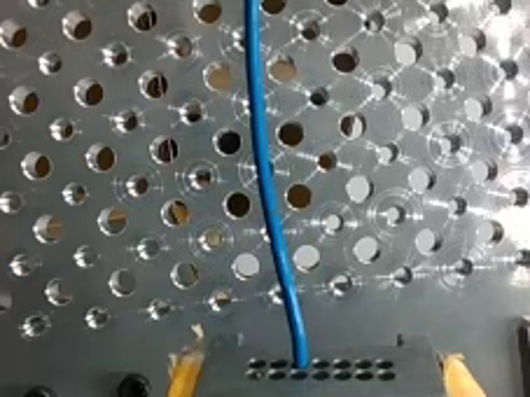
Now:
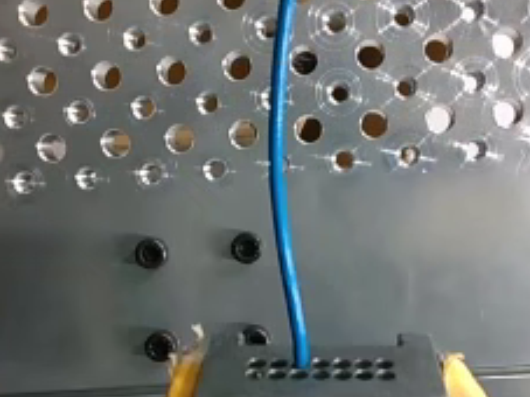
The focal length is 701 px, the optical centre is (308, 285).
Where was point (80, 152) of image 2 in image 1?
out of view
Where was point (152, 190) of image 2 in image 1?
[36, 342]
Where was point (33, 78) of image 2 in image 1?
out of view
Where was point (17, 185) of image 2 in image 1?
out of view
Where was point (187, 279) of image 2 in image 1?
out of view
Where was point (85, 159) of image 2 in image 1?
out of view
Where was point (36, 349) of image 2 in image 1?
out of view
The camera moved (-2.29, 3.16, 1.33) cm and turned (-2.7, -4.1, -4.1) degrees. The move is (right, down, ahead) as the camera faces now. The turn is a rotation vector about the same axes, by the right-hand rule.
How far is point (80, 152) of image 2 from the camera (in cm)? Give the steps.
In image 1: out of view, so can't triangulate
Depth by eye ≈ 21.9 cm
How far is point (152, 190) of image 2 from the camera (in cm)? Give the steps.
In image 1: (36, 342)
Lens distortion: small
Without the rotation = (36, 342) rotated by (2.7, 4.1, 4.1) degrees = (91, 291)
Shift in y = 291 − 190 = 101 px
Pixels from centre = 291 − 285 = 6 px
Depth = (focal length × move down − pixels from centre × move ahead) ÷ shift = (701 × 3.16 − 6 × 1.33) ÷ 101 = (2215.16 − 7.98) ÷ 101 = 2207.18 ÷ 101 = 21.9 cm
